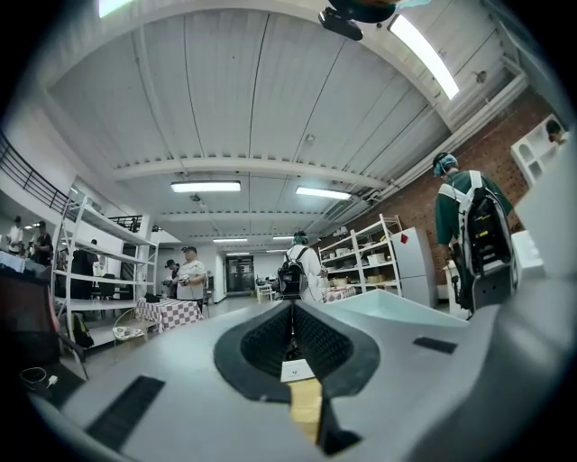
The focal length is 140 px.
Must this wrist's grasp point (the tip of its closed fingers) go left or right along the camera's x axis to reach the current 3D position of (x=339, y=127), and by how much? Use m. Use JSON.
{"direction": "right", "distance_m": 0.727}

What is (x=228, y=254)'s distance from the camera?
5718 millimetres

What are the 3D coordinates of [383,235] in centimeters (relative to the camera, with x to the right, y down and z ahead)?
(244.1, 10.4, 314.5)

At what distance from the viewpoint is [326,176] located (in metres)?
2.43

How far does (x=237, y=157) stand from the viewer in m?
2.00

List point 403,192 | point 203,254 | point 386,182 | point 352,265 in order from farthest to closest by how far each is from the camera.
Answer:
point 203,254, point 352,265, point 386,182, point 403,192

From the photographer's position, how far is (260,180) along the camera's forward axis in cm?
266.9

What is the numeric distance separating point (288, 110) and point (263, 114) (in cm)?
32.7

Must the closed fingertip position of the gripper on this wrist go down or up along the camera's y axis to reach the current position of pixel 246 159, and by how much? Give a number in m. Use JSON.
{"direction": "up", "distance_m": 1.240}

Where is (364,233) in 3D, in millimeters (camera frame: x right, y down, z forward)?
(1915, 56, 3236)

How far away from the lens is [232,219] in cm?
379.3

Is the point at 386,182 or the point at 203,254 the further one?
the point at 203,254

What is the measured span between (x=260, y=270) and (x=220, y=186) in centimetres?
411.9

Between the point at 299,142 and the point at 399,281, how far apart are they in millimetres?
3124

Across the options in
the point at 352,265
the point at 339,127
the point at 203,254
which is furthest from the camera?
the point at 203,254

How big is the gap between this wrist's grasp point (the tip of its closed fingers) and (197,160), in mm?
2559

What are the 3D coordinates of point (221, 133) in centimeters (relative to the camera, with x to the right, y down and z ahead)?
(-97.4, -137.8, 156.5)

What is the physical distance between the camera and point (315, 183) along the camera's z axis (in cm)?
295.8

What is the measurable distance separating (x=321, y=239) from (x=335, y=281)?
200.8 cm

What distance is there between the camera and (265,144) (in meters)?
1.88

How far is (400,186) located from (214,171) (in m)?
3.83

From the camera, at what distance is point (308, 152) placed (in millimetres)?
2123

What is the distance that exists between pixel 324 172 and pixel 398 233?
6.090 ft

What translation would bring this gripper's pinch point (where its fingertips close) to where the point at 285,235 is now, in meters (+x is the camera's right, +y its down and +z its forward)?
(-0.204, 0.112, 5.496)

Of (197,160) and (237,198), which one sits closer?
(197,160)

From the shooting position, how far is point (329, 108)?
4.566 feet
